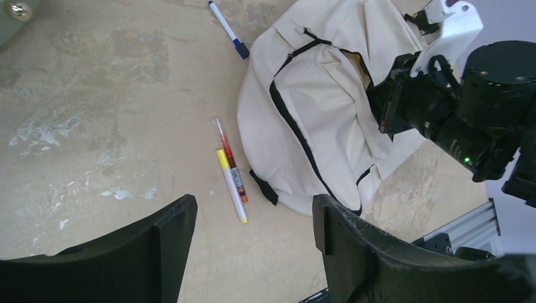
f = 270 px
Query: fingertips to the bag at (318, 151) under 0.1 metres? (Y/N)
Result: N
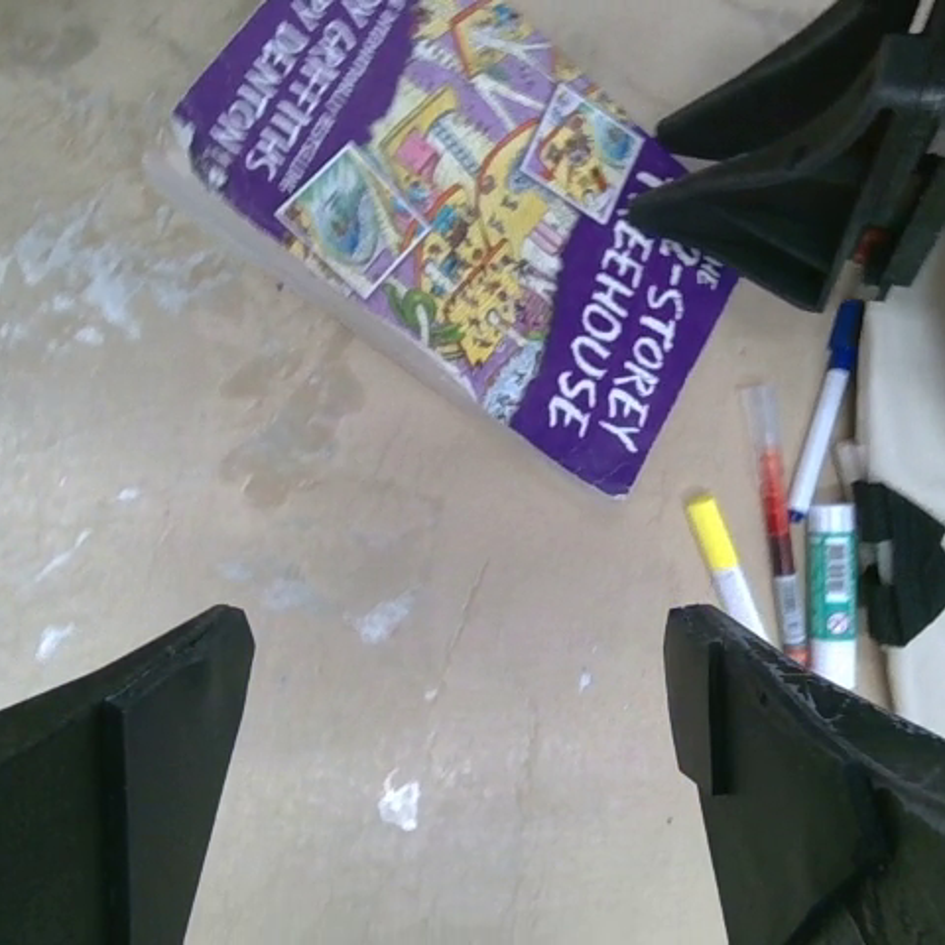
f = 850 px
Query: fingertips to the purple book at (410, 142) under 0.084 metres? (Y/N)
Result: N
